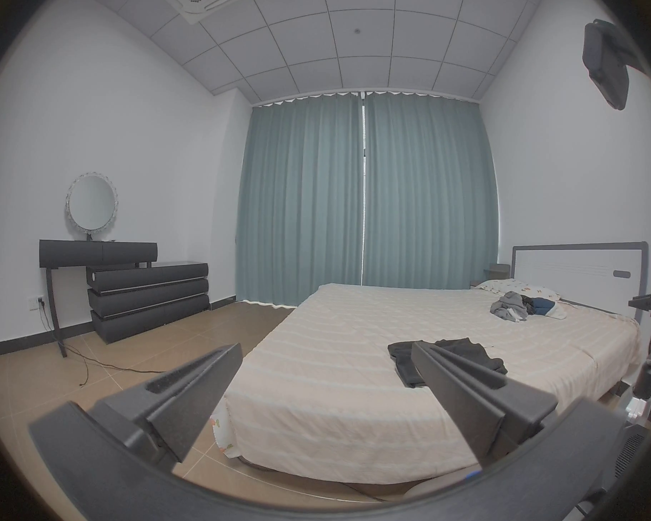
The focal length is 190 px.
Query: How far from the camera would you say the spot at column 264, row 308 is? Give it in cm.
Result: It's about 221.0 cm away.
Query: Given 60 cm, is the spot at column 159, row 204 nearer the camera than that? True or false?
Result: False
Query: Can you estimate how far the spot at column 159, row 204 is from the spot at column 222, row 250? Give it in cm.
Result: My estimate is 91.9 cm.
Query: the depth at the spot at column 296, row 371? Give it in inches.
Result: Its depth is about 16.9 in.
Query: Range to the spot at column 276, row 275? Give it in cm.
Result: Close to 226.9 cm.
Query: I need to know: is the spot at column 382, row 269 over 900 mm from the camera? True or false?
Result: True
